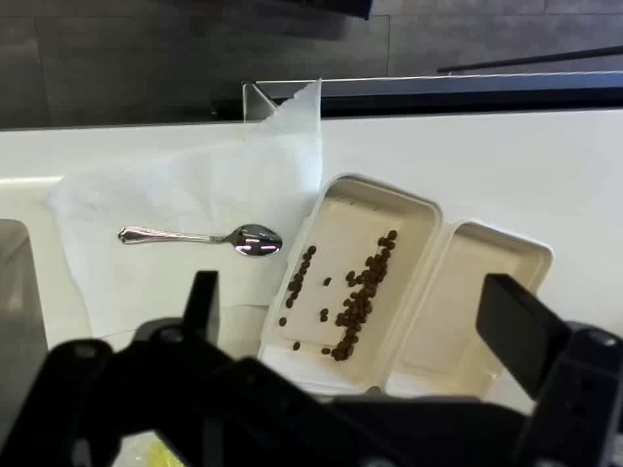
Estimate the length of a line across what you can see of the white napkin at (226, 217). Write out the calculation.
Physical size ~ 27.9 cm
Edge pixels: (73, 276), (319, 182)
Size in the image = sqrt((319 - 73)**2 + (276 - 182)**2) = 263 px
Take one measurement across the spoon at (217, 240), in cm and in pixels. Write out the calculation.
Physical size ~ 17.0 cm
Edge pixels: (120, 240), (282, 240)
Size in the image = 282 - 120 = 162 px
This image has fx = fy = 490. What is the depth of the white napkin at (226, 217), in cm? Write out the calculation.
Depth = focal length * physical size / size in the image = 490 * 27.9 / 263 = 52.0 cm
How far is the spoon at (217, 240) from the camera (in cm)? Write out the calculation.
Depth = focal length * physical size / size in the image = 490 * 17.0 / 162 = 51.4 cm
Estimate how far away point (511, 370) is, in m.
0.141
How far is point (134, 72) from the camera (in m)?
1.283
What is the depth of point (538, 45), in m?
1.433
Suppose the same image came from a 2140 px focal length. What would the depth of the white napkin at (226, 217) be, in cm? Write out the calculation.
Depth = focal length * physical size / size in the image = 2140 * 27.9 / 263 = 227.0 cm
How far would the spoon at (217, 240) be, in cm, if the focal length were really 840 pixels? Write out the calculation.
Depth = focal length * physical size / size in the image = 840 * 17.0 / 162 = 88.1 cm
